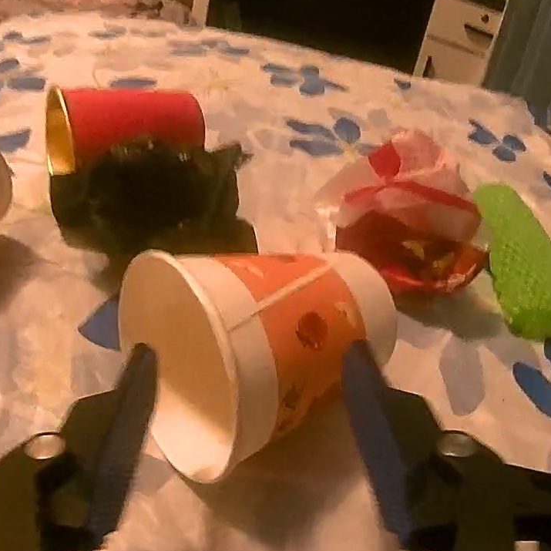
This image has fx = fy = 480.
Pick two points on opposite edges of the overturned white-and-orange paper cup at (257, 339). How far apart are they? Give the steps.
Physical size ≈ 6.0 cm
Endpoints: (257, 254), (257, 452)
Apparent size = 452 - 254 = 198 px
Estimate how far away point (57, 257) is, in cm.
22.4
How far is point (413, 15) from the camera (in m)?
1.320
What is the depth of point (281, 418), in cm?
13.0
